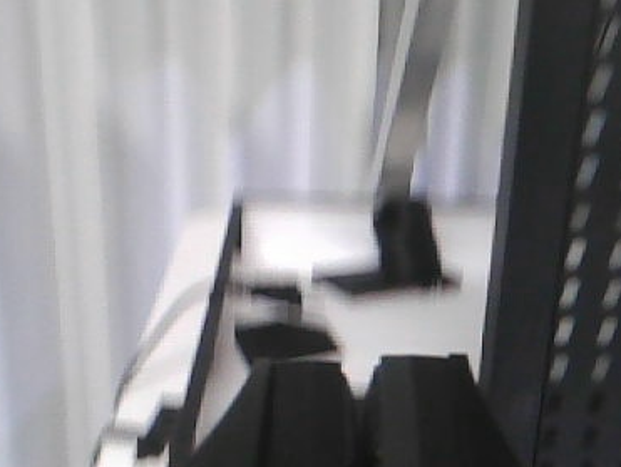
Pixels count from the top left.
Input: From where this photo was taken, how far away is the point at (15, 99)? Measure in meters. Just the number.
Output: 1.026
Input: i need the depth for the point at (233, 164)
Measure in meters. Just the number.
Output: 1.055
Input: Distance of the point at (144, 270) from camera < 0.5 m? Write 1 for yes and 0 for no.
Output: 0
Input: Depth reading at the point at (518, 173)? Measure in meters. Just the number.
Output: 0.278
